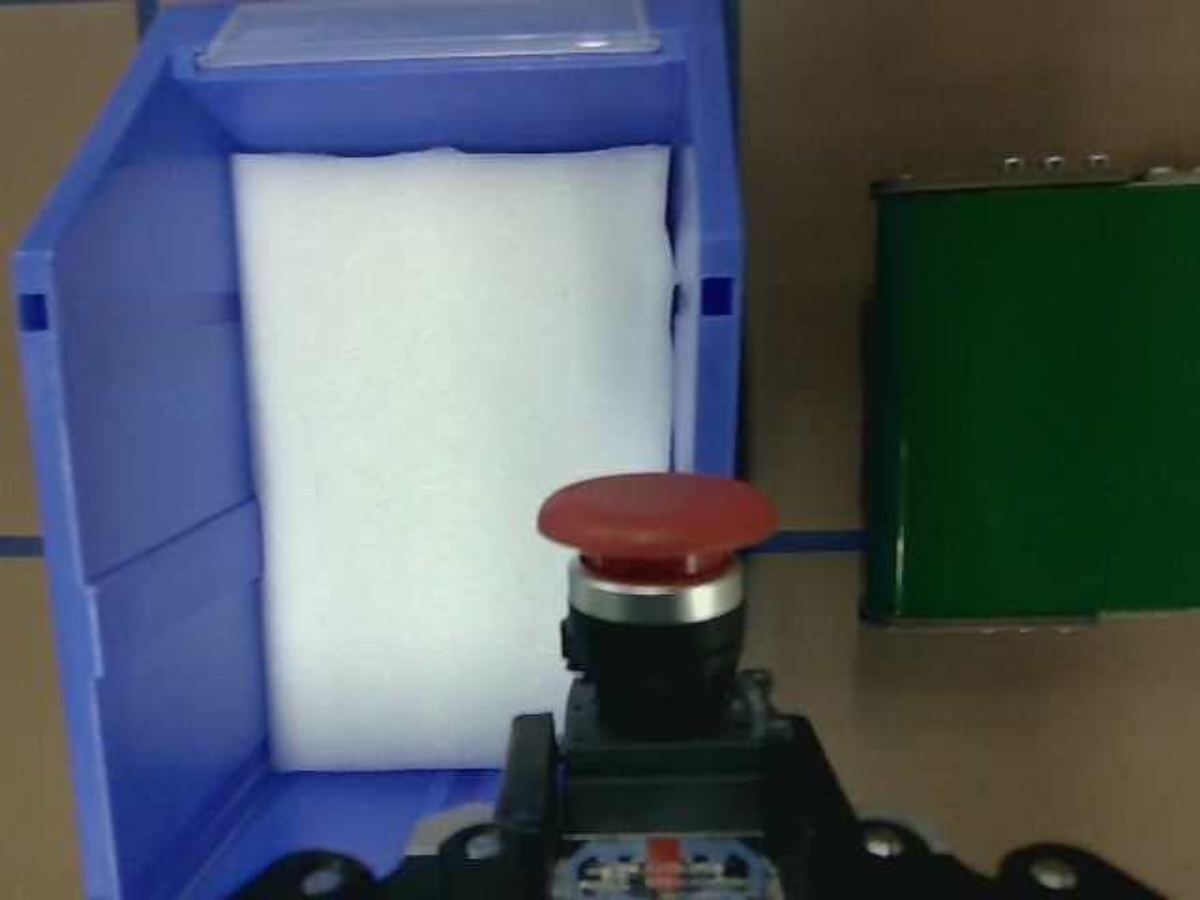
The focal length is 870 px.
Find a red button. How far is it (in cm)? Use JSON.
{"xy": [647, 525], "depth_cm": 13.4}
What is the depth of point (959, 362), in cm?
30.4
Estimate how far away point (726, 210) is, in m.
0.238
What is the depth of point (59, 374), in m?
0.248
